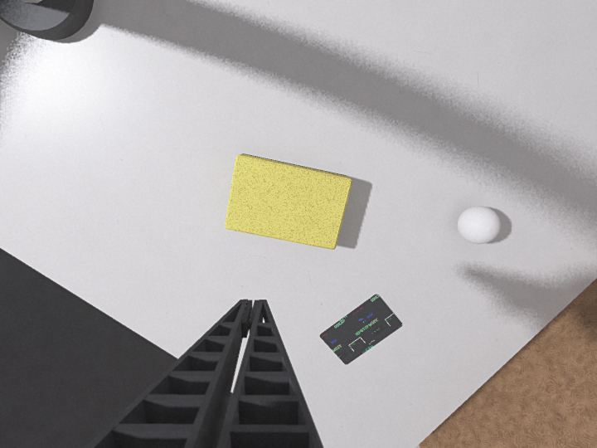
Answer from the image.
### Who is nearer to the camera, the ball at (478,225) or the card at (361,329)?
The ball

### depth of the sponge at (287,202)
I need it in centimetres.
33.6 cm

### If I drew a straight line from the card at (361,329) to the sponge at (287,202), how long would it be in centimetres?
18.4 cm

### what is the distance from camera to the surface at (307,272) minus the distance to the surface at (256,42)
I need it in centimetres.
6.1 cm

